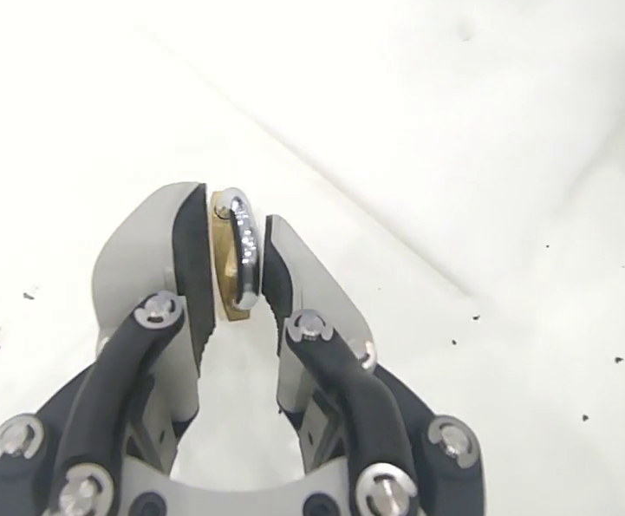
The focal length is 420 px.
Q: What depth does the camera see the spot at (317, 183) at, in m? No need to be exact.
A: Approximately 0.18 m
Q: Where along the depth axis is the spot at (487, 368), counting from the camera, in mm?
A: Approximately 181 mm
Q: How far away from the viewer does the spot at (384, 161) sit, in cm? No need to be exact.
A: Approximately 18 cm
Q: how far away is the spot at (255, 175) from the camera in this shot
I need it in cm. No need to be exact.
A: Approximately 17 cm
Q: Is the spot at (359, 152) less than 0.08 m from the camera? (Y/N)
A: N
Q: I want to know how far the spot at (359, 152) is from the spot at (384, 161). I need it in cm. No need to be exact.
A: Approximately 1 cm
